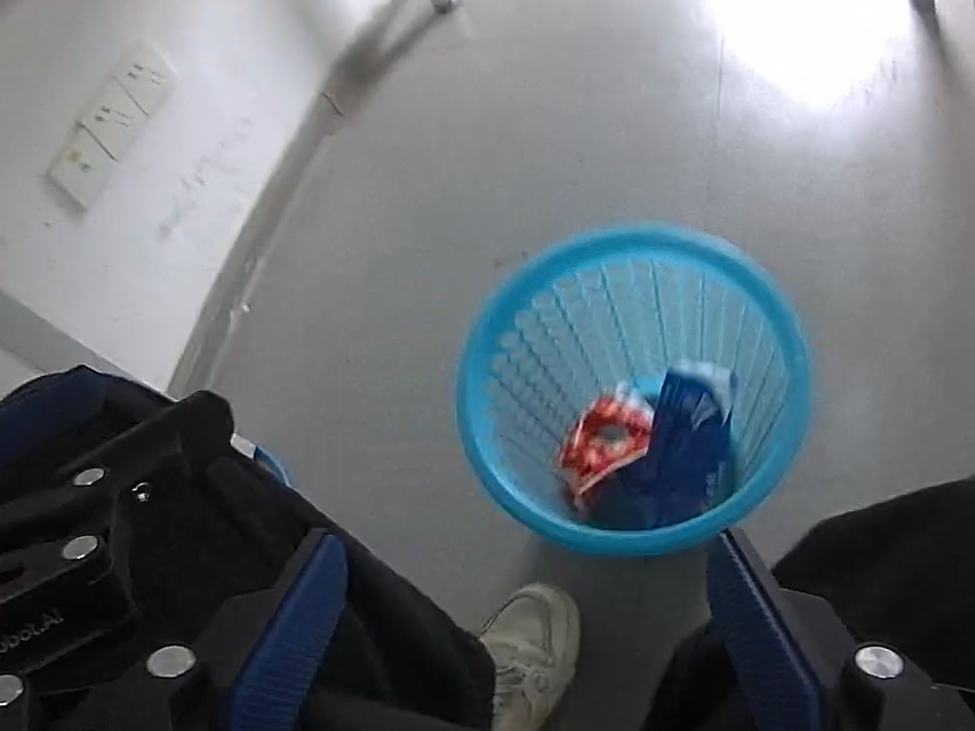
**On screen, must the blue tissue pack wrapper move down or up to reach the blue basket at (x=600, y=312)? Answer in JSON.**
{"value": "up"}

**Is the width of the blue basket at (x=600, y=312) over 400 millimeters? Answer in JSON.**
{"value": false}

